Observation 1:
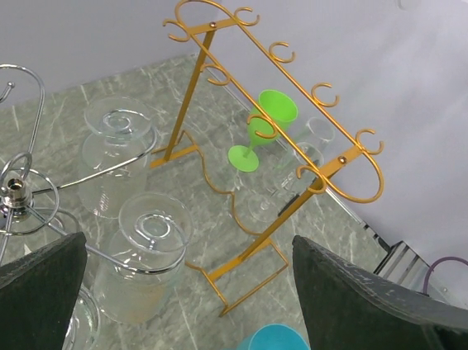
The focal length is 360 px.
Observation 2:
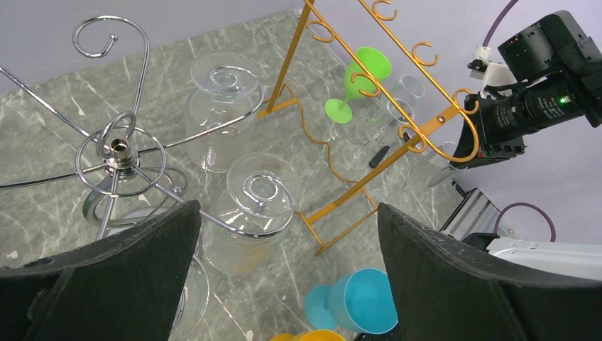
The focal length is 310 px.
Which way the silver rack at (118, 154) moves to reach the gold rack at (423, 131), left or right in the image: right.
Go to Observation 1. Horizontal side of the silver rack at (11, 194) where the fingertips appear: right
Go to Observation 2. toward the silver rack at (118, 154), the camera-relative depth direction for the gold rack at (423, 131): closer
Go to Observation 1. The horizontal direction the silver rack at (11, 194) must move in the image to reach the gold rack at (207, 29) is right.
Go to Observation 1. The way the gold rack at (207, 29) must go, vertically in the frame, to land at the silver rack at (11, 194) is down.
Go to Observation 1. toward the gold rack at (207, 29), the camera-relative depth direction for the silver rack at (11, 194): farther
